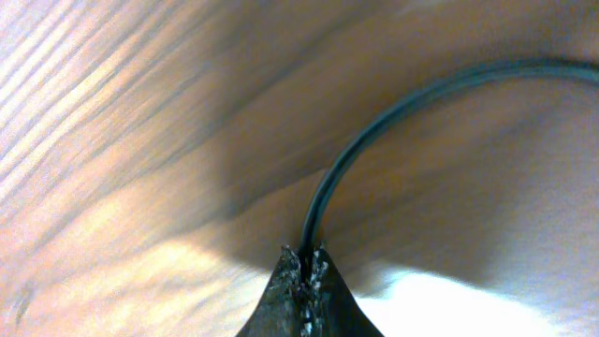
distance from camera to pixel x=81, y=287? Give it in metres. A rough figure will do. 0.13
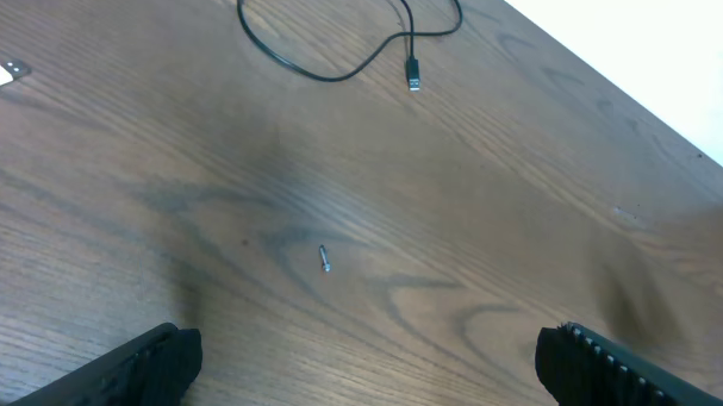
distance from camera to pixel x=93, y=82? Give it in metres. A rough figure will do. 0.32
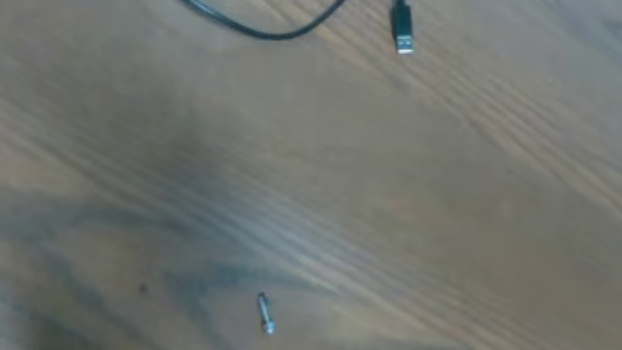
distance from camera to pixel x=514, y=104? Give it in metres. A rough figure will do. 0.53
